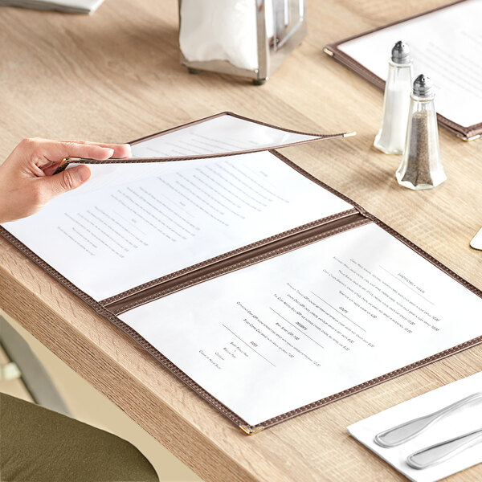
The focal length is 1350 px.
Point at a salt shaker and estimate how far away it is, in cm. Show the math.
Position in the image: (422, 140)
Endpoints: (419, 189), (423, 75)
Apparent size = √((423 − 419)² + (189 − 75)²) = 114 px
Actual size ≈ 9.5 cm
Distance from the camera = focal length × actual size / apparent size = 1350 × 9.5 / 114 = 112.5 cm
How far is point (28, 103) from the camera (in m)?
1.29
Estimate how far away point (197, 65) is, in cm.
130.5
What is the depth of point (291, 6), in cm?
131.5
